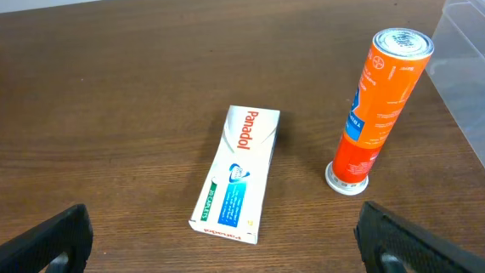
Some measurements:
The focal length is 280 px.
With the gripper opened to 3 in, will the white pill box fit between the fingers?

yes

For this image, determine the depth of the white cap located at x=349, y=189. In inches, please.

9 in

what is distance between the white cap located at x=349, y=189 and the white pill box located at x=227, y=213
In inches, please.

4 in

